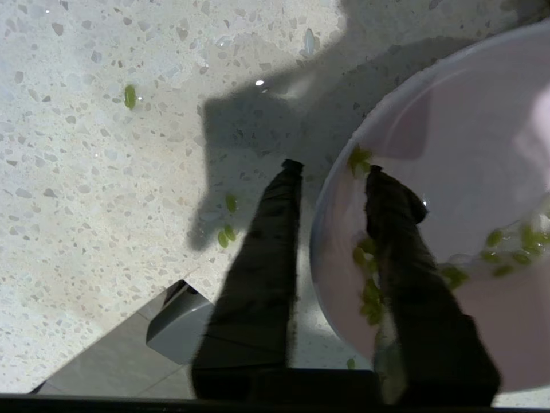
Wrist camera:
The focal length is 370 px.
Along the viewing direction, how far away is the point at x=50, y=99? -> 128 millimetres
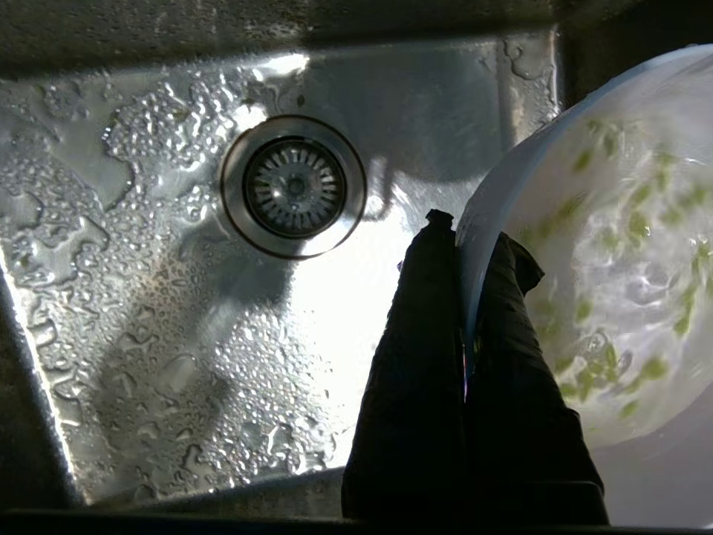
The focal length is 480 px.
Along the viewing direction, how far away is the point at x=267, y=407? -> 437 millimetres
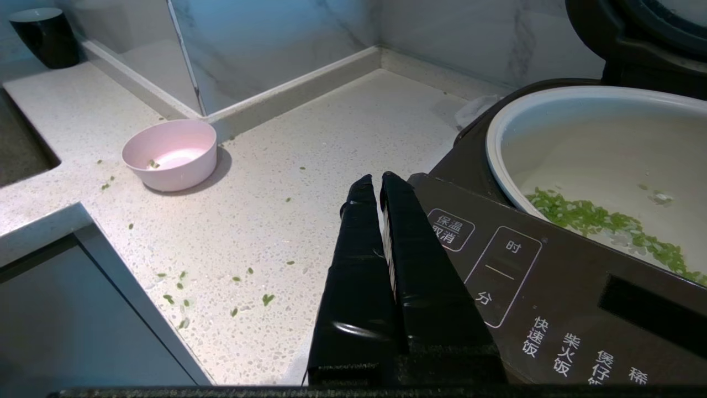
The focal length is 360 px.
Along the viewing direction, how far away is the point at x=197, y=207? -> 441 millimetres
